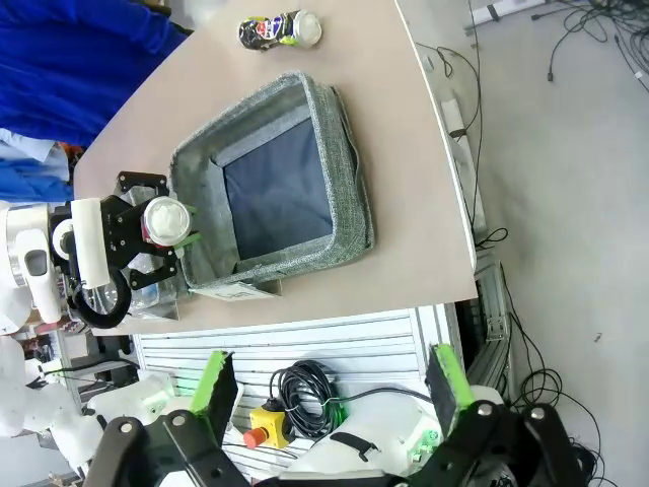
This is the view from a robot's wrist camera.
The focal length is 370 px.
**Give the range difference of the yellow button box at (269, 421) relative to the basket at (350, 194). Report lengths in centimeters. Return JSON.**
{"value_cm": 28.1}

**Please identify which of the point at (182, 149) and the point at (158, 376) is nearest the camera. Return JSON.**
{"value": "point at (182, 149)"}

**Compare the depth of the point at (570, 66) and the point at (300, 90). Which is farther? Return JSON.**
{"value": "point at (570, 66)"}

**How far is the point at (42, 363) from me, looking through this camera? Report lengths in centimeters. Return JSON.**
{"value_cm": 194.2}

